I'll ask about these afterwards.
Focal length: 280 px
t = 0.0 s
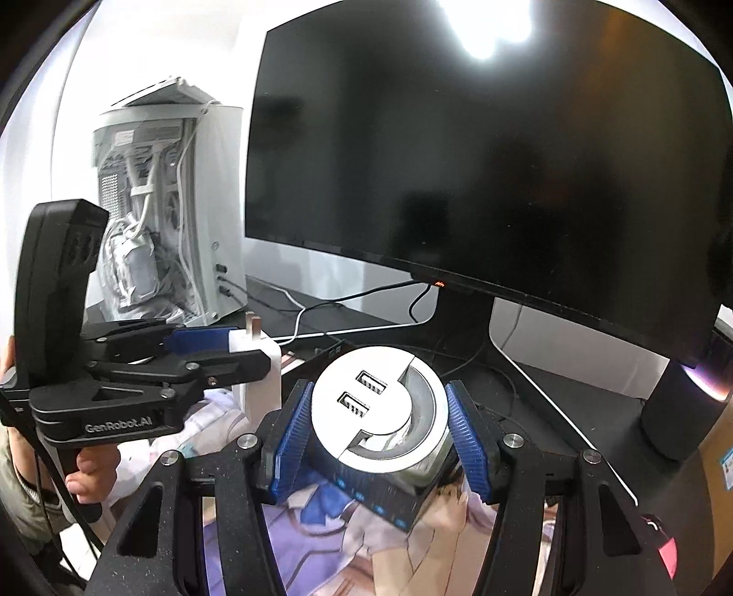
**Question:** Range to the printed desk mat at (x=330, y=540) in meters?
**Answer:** 0.178 m

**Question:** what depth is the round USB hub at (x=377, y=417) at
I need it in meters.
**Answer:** 0.109 m

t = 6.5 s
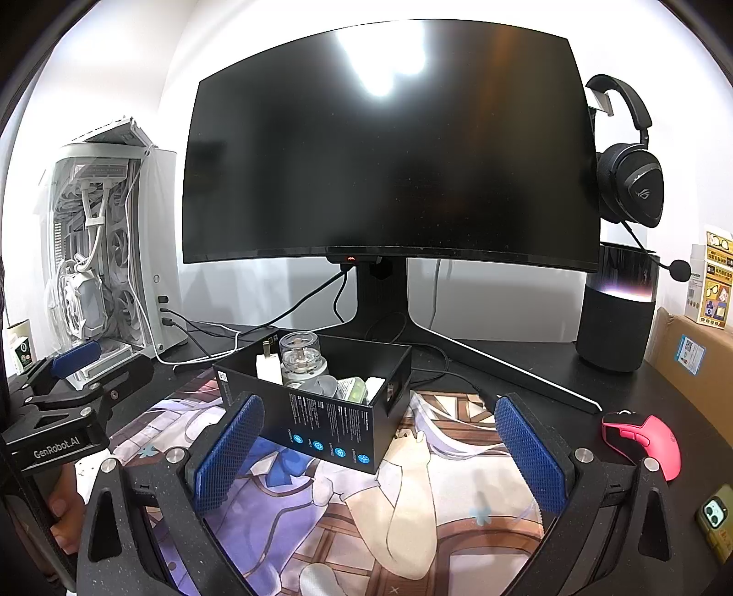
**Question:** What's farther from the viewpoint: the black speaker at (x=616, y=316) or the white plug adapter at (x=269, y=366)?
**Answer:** The black speaker

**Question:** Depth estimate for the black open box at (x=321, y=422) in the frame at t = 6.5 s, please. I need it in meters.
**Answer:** 0.210 m

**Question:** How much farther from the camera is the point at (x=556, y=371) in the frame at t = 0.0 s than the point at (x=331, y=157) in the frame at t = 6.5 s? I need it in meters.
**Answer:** 0.242 m

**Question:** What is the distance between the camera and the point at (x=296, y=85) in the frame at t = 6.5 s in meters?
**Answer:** 0.270 m

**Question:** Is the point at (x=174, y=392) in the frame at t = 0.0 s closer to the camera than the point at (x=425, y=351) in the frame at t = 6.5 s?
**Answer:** Yes

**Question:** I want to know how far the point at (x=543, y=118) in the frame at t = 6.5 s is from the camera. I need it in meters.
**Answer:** 0.225 m

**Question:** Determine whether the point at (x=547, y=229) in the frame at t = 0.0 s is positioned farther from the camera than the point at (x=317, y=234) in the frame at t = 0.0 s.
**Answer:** No

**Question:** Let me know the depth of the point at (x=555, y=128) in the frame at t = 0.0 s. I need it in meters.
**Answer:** 0.156 m

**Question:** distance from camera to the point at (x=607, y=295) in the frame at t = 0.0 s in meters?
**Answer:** 0.185 m

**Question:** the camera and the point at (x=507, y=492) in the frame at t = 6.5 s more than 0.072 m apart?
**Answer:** Yes

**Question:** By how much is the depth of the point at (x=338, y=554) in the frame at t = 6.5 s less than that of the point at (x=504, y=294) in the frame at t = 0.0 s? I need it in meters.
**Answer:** 0.102 m

